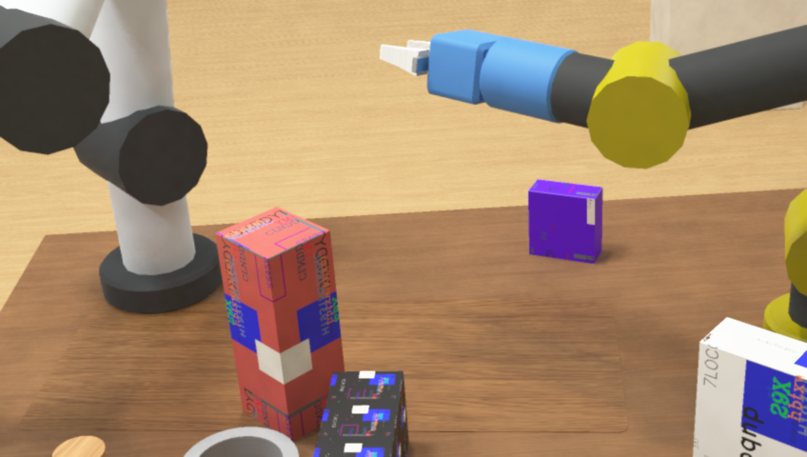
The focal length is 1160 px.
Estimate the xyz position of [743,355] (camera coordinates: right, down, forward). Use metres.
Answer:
(0.238, 0.089, 0.812)

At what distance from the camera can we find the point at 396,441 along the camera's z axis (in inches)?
36.82

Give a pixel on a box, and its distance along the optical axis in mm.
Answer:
[565,221], 1291 mm

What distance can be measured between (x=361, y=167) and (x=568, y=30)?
1.34 m

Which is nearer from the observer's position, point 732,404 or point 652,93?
point 732,404

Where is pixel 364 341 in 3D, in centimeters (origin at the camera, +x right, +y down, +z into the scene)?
(-4.0, 11.5, 118.7)

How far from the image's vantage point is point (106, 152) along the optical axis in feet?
3.91

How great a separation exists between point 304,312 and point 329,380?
83 millimetres

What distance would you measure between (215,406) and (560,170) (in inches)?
85.90

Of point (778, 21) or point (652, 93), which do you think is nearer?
point (652, 93)

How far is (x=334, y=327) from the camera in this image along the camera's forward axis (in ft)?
3.40

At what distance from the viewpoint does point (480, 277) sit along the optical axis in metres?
1.29

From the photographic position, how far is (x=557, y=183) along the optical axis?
130.6 centimetres

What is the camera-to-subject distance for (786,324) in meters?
1.10

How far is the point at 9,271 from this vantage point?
2852mm

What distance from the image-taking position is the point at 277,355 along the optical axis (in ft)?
3.29

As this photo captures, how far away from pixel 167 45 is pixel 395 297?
360 millimetres

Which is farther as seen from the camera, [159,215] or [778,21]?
[778,21]
